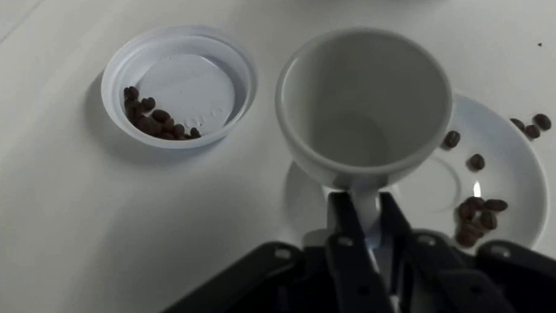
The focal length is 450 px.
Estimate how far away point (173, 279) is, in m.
0.227
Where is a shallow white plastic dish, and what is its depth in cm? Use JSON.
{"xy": [188, 67], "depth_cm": 29.4}
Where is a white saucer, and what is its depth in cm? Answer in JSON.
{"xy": [442, 183], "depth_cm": 25.0}
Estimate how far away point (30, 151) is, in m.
0.265
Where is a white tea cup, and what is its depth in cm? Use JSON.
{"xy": [364, 94], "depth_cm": 19.1}
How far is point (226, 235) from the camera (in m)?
0.239
